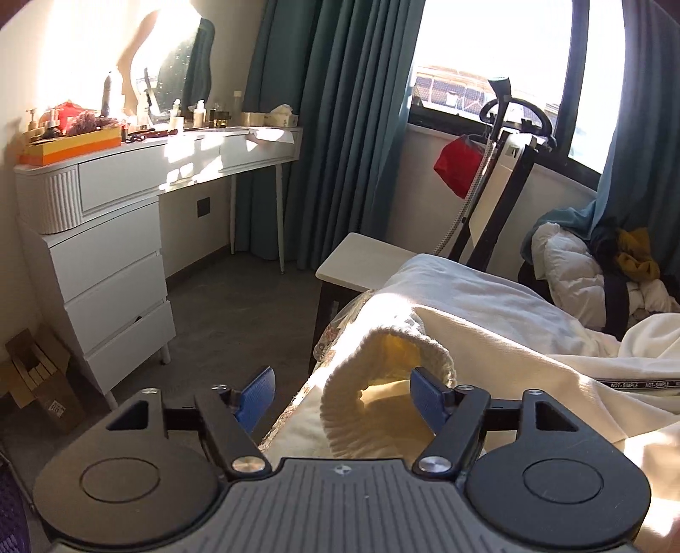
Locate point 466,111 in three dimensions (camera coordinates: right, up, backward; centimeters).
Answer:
(59.0, 89.2, -125.5)

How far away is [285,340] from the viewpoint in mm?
1283

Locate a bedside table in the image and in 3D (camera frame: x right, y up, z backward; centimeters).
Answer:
(366, 260), at (7.4, 12.4, -105.6)

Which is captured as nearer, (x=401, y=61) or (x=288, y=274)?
(x=401, y=61)

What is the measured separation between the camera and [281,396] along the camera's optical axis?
104.7cm

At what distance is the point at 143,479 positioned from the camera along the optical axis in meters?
0.050

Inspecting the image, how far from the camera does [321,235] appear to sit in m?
1.592

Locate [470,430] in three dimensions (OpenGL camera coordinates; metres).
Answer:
(0.033, -0.035, -0.074)

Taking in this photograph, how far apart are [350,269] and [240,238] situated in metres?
0.972

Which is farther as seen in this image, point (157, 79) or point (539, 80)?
point (539, 80)

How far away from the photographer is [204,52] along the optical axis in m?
0.909

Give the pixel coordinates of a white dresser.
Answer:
(106,255)

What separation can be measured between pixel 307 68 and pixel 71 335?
142.7 centimetres

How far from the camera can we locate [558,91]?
1.030 metres

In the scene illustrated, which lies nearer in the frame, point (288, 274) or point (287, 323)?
point (287, 323)

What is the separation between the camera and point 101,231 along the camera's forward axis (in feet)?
1.871

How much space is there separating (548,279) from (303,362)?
3.076 ft

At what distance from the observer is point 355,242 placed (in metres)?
1.158

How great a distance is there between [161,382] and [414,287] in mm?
961

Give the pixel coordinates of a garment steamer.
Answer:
(502, 170)
